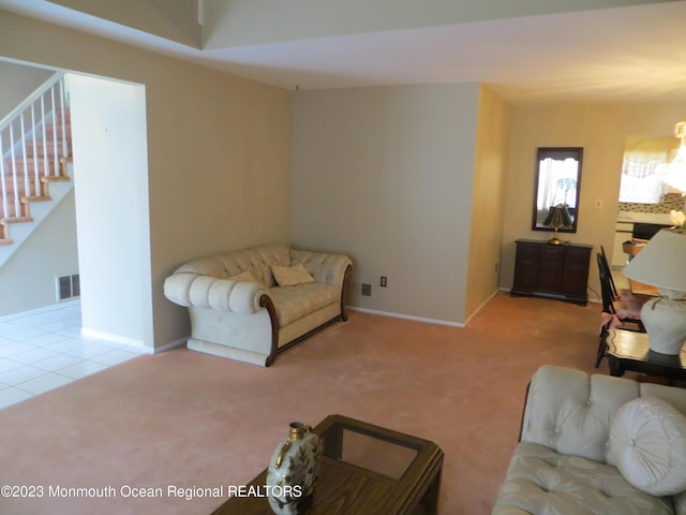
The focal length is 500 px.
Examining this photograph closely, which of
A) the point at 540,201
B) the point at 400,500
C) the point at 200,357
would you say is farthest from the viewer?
the point at 540,201

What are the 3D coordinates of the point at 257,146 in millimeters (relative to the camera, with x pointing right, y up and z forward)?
(-882, 1149, 5207)

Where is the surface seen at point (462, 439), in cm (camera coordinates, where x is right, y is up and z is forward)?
(70, -107, 296)

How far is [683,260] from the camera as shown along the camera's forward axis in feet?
8.59

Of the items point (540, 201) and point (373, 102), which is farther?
point (540, 201)

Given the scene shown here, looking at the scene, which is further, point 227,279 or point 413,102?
point 413,102

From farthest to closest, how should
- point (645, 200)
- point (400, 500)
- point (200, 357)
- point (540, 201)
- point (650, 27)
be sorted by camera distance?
point (645, 200), point (540, 201), point (200, 357), point (650, 27), point (400, 500)

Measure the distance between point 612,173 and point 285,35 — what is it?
457 centimetres

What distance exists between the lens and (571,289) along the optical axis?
6.21 m

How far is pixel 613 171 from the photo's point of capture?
6113 mm

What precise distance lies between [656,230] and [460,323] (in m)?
4.53

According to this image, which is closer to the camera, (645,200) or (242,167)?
(242,167)

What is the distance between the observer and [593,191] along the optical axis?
20.6ft

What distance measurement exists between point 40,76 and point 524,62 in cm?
499

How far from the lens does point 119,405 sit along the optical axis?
328 centimetres

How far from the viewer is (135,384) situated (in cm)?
359

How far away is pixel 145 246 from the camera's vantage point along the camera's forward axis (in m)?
4.07

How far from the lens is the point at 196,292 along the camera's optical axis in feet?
12.9

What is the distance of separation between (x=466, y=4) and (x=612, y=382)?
2188 mm

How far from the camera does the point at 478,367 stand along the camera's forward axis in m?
4.07

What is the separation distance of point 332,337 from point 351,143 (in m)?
2.12

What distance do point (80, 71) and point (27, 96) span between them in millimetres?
2518

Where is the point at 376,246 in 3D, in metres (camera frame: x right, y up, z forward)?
(0.37, 0.12, 5.48)
